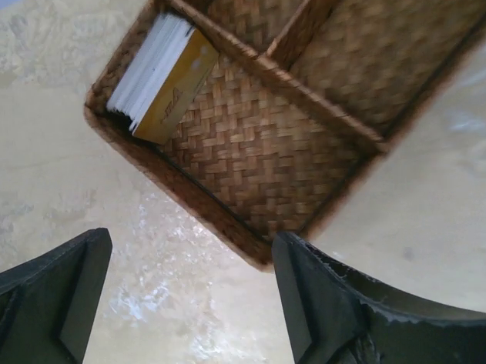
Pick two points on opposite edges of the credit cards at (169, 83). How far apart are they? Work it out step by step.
Physical size ≈ 6.4 cm
Opposite edges: (131, 60), (193, 98)
Size in the image = √((193 - 131)² + (98 - 60)²) = 73 px
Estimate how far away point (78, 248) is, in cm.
11.2
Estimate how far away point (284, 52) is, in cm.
23.8
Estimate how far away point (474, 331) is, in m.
0.042
